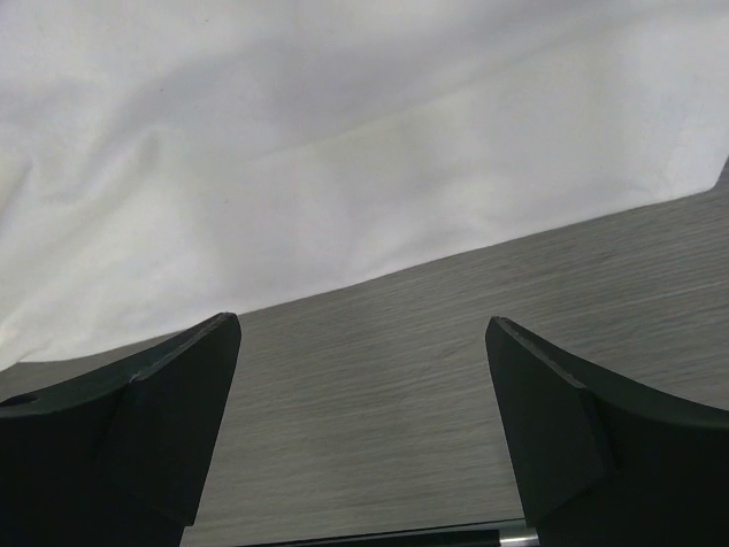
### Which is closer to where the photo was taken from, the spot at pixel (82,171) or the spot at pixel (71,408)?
Of the spot at pixel (82,171) and the spot at pixel (71,408), the shallower in depth is the spot at pixel (71,408).

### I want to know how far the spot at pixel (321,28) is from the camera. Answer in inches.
In this image, the depth of the spot at pixel (321,28) is roughly 9.5in.

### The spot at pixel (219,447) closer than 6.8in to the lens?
Nope

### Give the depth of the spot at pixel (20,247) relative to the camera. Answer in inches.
The spot at pixel (20,247) has a depth from the camera of 12.1in.

